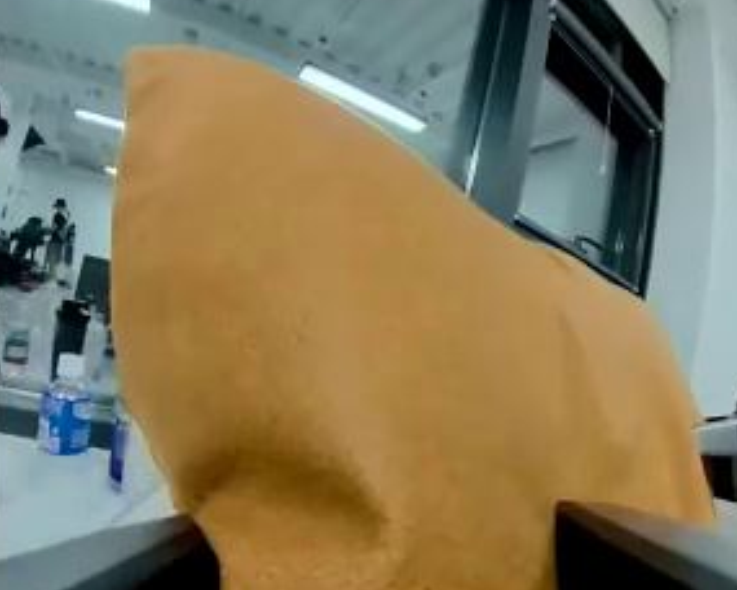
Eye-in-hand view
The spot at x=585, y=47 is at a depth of 112.9 centimeters.
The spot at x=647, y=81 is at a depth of 140.1 centimeters.
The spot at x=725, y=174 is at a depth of 124.1 centimeters.
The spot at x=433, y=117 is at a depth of 367.8 centimeters.
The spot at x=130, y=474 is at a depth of 44.9 centimeters.
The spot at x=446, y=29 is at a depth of 248.9 centimeters.
